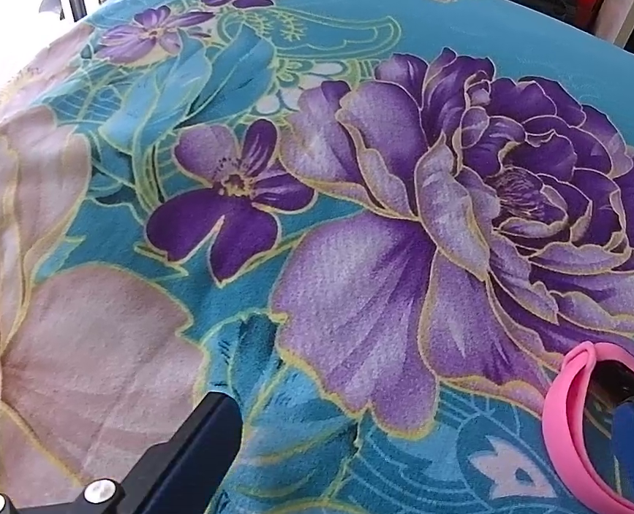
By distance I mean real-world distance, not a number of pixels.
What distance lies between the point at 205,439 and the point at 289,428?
3.6cm

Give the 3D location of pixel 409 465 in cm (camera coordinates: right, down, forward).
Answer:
(2.5, 6.1, 12.0)

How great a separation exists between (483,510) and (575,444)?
34 millimetres

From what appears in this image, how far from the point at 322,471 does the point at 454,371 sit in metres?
0.053

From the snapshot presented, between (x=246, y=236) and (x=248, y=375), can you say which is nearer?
(x=248, y=375)

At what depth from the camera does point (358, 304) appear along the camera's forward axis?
152 millimetres

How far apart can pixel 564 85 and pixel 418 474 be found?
230 millimetres

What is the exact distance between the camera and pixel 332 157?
0.612ft

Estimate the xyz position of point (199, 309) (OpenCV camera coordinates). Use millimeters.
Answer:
(-41, 18, 152)

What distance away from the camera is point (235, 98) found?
0.208 m

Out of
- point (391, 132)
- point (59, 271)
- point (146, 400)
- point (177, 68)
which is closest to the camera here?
point (146, 400)

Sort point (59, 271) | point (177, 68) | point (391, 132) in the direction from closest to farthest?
point (59, 271), point (391, 132), point (177, 68)

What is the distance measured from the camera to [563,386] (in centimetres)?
11.6

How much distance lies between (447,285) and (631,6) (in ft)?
2.836

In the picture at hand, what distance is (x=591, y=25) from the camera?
0.985 metres

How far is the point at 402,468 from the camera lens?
0.391ft

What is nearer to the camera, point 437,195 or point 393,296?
point 393,296

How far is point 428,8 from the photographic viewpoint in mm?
270

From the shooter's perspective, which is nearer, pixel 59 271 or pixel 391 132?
pixel 59 271

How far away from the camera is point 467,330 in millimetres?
144

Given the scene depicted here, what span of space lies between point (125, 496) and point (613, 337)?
164mm

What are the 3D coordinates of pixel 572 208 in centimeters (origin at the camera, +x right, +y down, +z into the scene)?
(11.2, -2.3, 17.5)

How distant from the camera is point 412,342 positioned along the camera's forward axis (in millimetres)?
143
